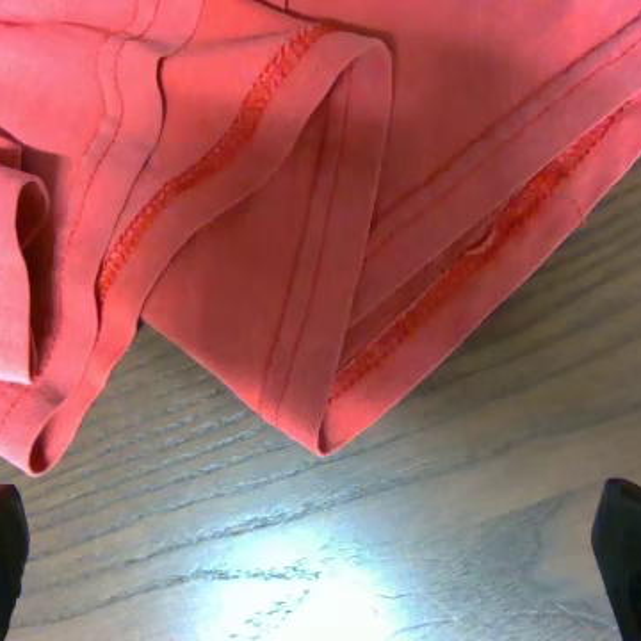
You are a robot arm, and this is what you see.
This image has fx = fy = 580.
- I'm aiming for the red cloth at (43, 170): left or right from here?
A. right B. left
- B. left
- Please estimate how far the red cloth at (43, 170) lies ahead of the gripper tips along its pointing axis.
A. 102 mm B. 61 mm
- A. 102 mm
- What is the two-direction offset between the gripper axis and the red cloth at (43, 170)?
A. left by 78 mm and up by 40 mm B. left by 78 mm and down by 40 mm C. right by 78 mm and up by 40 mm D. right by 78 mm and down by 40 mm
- A. left by 78 mm and up by 40 mm
